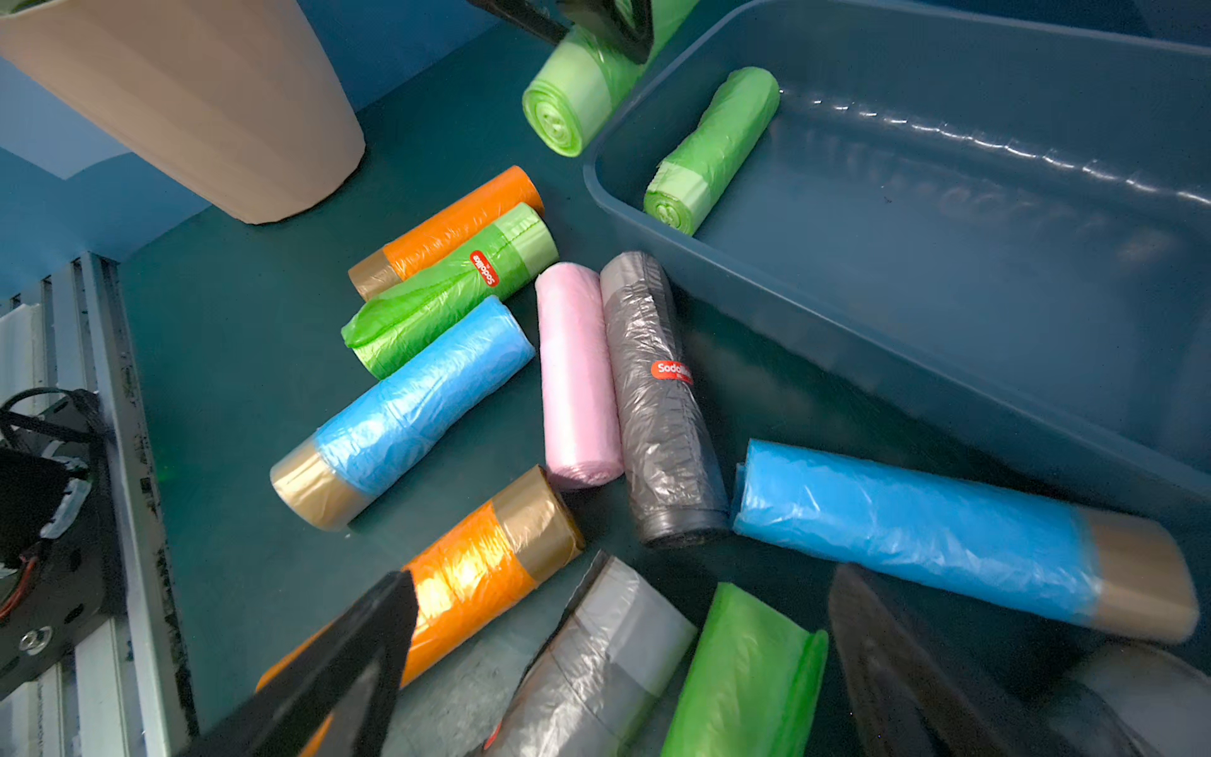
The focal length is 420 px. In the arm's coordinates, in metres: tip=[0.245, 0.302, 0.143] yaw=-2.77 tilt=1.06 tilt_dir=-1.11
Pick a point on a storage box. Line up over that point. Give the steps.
Storage box: at (885, 386)
Spot straight below the gripper: (653, 635)
Offset right in the picture ≈ 0.121 m
Offset up in the picture ≈ 0.098 m
Picture right, in the arm's axes = (cos(yaw), sin(yaw)) = (cos(-2.77), sin(-2.77)) = (-0.932, -0.363)
Picture up, in the arm's axes = (-sin(yaw), cos(yaw)) = (0.363, -0.932)
Move = offset right * picture right + offset up * picture up = 0.121 * (-0.932, -0.363) + 0.098 * (0.363, -0.932) = (-0.077, -0.135) m
Target = tip + move = (0.245, 0.302) + (-0.077, -0.135) = (0.168, 0.167) m
Distance to move = sqrt((-0.077)^2 + (-0.135)^2) = 0.155 m
Lined up already (within 0.02 m)? 0.155 >= 0.02, so no
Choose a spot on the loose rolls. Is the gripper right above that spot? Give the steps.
Loose rolls: at (421, 400)
Spot straight below the gripper: (653, 635)
Offset right in the picture ≈ -0.129 m
Offset up in the picture ≈ 0.110 m
Picture right, in the arm's axes = (cos(yaw), sin(yaw)) = (cos(-2.77), sin(-2.77)) = (-0.932, -0.363)
Picture up, in the arm's axes = (-sin(yaw), cos(yaw)) = (0.363, -0.932)
Move = offset right * picture right + offset up * picture up = -0.129 * (-0.932, -0.363) + 0.110 * (0.363, -0.932) = (0.160, -0.056) m
Target = tip + move = (0.245, 0.302) + (0.160, -0.056) = (0.405, 0.246) m
Distance to move = sqrt(0.160^2 + (-0.056)^2) = 0.170 m
Lined up (within 0.02 m)? 0.170 >= 0.02, so no
